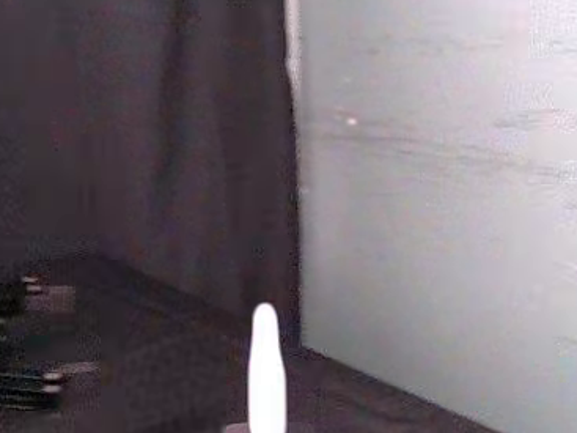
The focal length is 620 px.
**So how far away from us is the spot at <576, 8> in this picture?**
Somewhere near 67.0 centimeters.

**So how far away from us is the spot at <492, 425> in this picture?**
Somewhere near 84.9 centimeters.

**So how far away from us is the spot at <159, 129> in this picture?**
Somewhere near 89.8 centimeters.

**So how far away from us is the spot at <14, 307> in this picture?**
Somewhere near 42.6 centimeters.

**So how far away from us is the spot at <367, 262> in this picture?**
Somewhere near 92.9 centimeters.

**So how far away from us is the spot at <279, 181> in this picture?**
Somewhere near 93.7 centimeters.

